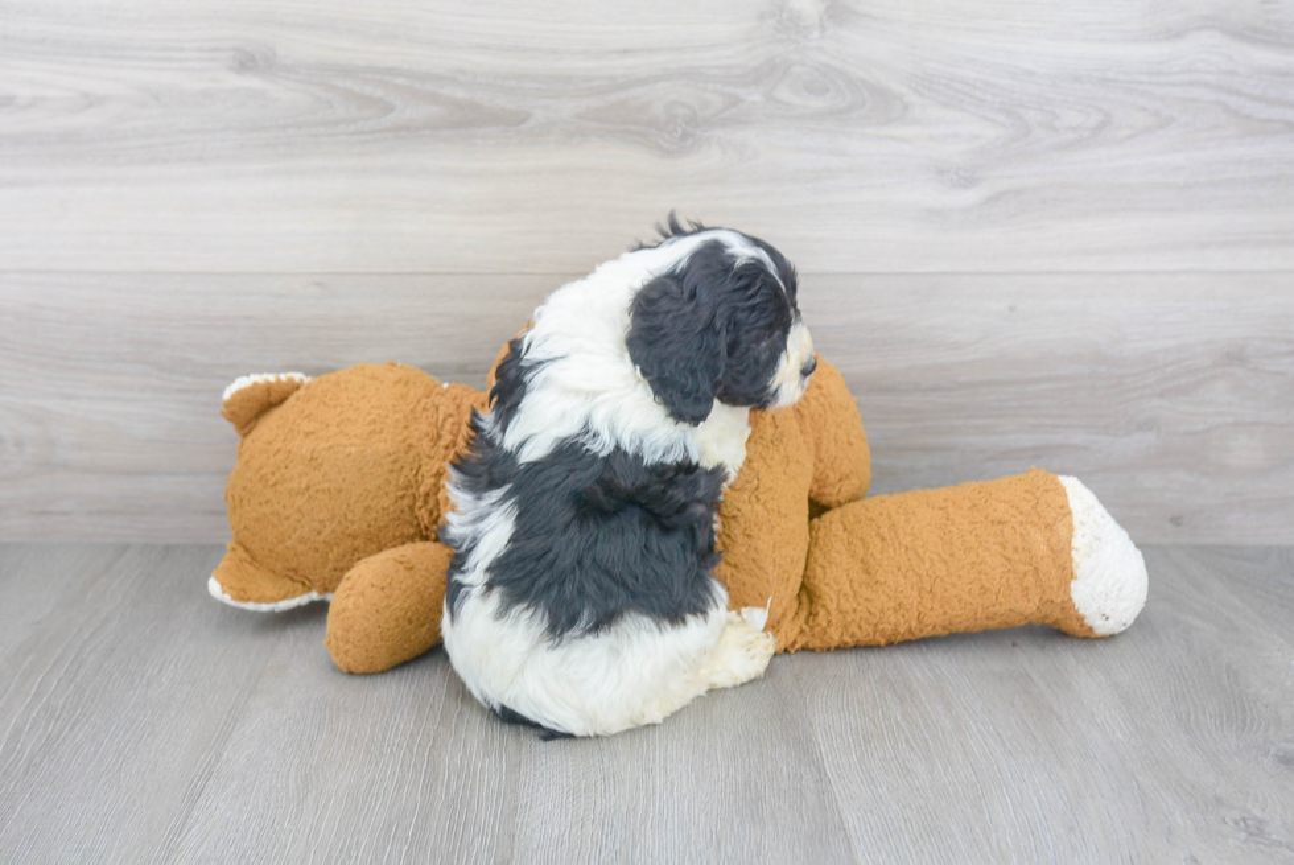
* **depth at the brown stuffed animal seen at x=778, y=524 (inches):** 31.3
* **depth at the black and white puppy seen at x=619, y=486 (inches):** 28.0
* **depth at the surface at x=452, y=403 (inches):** 33.6
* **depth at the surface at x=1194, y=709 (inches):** 30.7
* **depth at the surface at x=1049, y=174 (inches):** 35.7
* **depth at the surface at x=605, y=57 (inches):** 34.7
